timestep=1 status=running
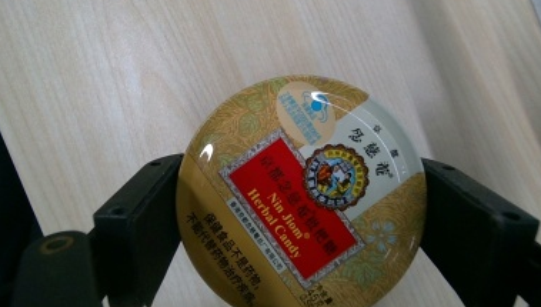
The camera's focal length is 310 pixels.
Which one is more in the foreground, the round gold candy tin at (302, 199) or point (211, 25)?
The round gold candy tin at (302, 199).
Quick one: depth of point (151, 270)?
0.070 meters.
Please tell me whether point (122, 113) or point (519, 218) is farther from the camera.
Point (122, 113).
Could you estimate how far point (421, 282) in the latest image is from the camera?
0.133 meters.
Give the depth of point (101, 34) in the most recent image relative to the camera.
0.132 meters.
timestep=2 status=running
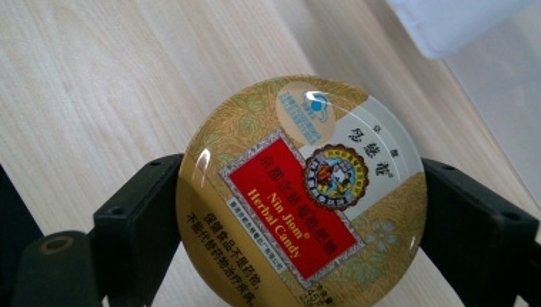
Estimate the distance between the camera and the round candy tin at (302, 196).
0.073 meters.
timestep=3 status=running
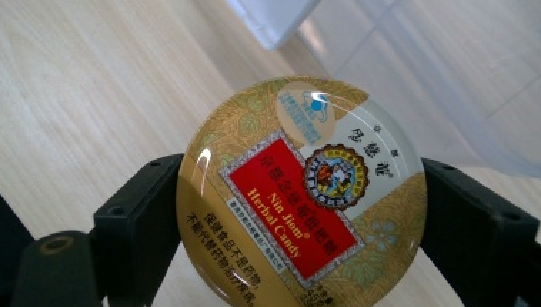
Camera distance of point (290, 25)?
0.154 meters.
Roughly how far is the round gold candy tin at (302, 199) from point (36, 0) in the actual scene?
0.252 meters.
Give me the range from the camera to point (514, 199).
0.229 meters.
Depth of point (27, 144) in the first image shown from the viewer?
0.133 meters.
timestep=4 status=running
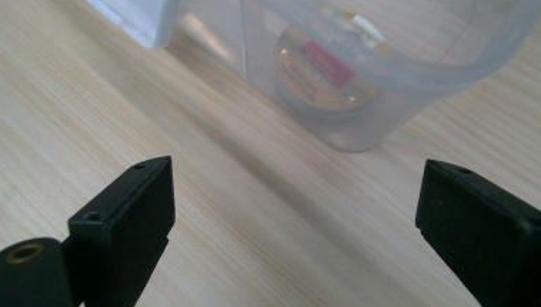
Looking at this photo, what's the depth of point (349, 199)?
0.191 meters.
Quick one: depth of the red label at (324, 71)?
0.198 meters.
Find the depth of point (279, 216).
0.186 meters.
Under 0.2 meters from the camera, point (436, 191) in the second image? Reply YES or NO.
YES.
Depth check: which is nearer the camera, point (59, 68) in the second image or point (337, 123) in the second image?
Point (337, 123) in the second image.
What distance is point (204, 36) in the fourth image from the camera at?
0.218 meters.
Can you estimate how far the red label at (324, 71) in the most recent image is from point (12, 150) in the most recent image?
0.203 meters.
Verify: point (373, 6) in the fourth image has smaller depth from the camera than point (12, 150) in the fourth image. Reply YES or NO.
NO.
